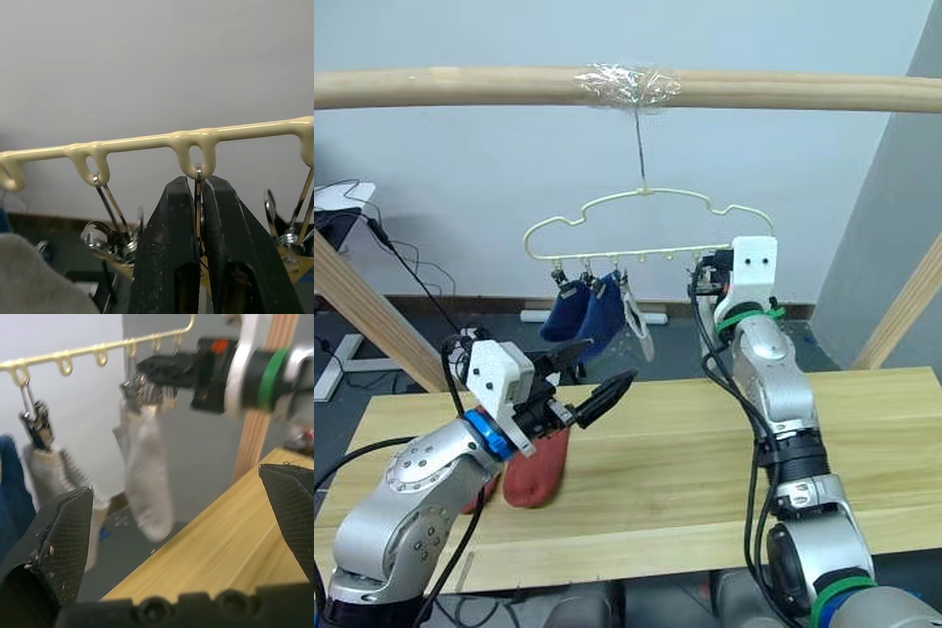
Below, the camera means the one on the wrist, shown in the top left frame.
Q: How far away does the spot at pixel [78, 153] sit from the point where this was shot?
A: Its depth is about 11.6 centimetres.
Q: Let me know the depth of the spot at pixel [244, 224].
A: I'd estimate 6.7 centimetres.
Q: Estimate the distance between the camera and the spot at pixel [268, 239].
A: The camera is 6.4 centimetres from the spot at pixel [268, 239].
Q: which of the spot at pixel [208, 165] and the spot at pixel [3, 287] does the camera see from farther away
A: The more distant is the spot at pixel [3, 287].
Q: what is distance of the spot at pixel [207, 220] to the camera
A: The spot at pixel [207, 220] sits about 8.2 centimetres away.
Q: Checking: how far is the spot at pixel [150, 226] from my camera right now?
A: 7.3 centimetres, roughly.
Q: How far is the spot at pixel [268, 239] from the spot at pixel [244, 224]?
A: Around 0.7 centimetres, point to point.
